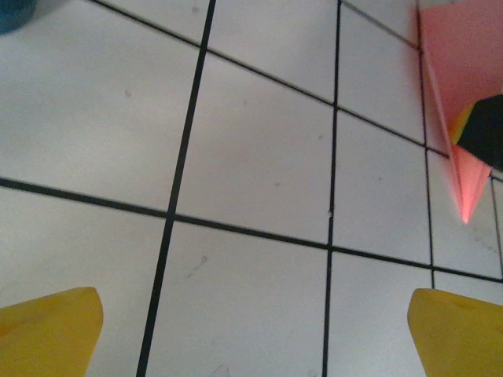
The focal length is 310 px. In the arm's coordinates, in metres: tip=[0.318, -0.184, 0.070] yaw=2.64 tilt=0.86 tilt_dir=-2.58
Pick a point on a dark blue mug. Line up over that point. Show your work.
Dark blue mug: at (16, 12)
Spot straight below the gripper: (188, 292)
Gap right in the image ≈ -0.082 m
Gap up in the image ≈ 0.112 m
Image right, in the arm's axes = (cos(yaw), sin(yaw)) = (cos(2.64), sin(2.64)) = (-0.877, 0.481)
Image up, in the arm's axes = (-sin(yaw), cos(yaw)) = (-0.481, -0.877)
Move = gap right × image right + gap up × image up = -0.082 × (-0.877, 0.481) + 0.112 × (-0.481, -0.877) = (0.018, -0.138) m
Target = tip + move = (0.318, -0.184) + (0.018, -0.138) = (0.336, -0.322) m
Length of the move = √(0.018² + (-0.138)²) = 0.139 m
Lined up to begin with (within 0.02 m)? 0.139 ≥ 0.02, so no
